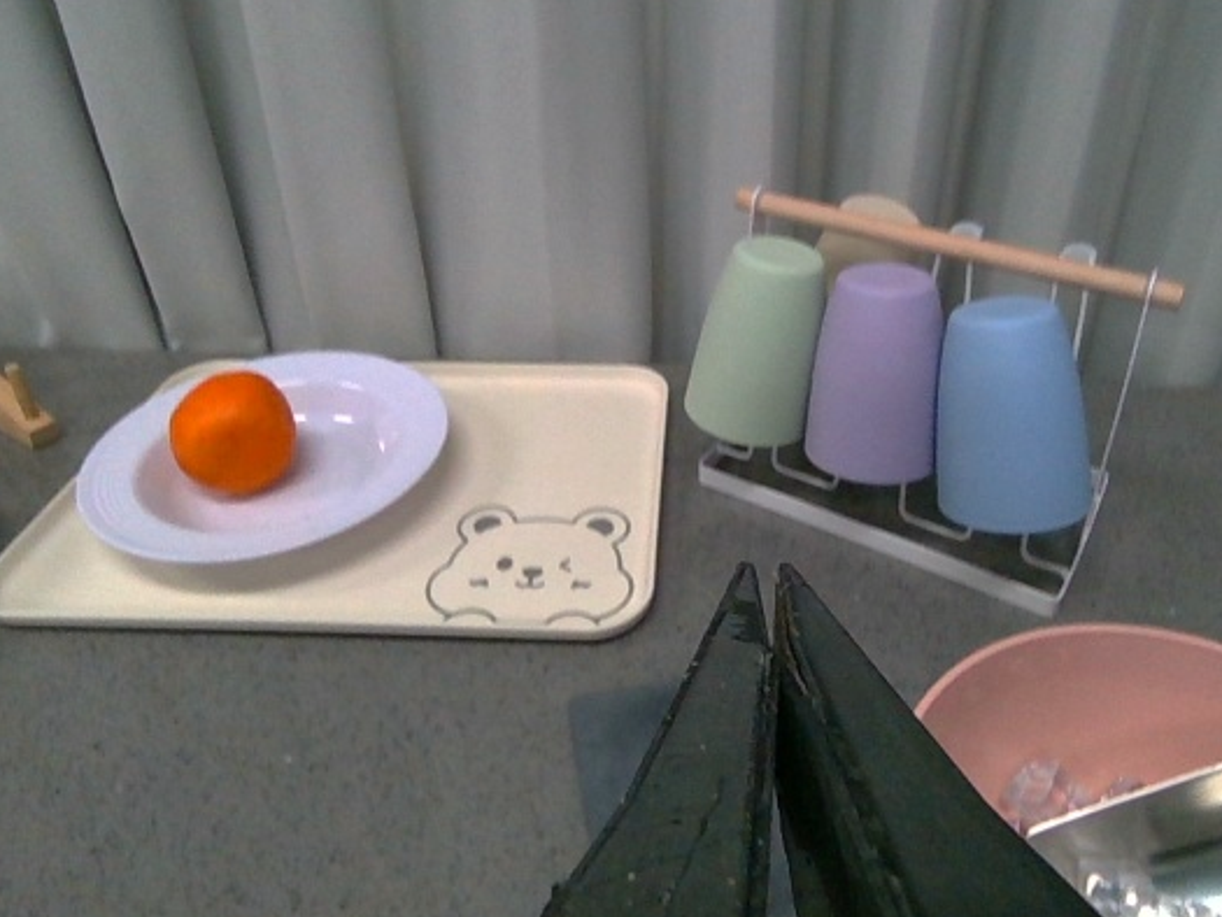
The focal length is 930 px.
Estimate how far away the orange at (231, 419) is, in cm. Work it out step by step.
Actual size ≈ 7.8 cm
Edge pixels: (231, 371), (231, 494)
Size in pixels = 494 − 371 = 123 px
Depth = focal length × actual size ÷ size in pixels = 930 × 7.8 ÷ 123 = 59.0 cm
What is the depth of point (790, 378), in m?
0.530
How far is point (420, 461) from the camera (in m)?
0.603
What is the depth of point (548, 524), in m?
0.574
